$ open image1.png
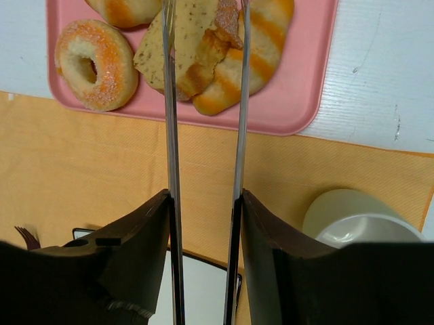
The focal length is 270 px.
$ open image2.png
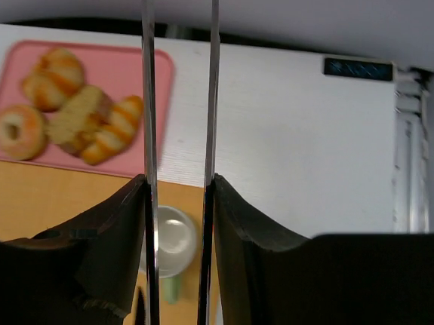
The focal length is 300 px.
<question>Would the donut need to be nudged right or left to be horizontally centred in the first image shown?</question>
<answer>Right</answer>
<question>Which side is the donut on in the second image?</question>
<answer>Left</answer>
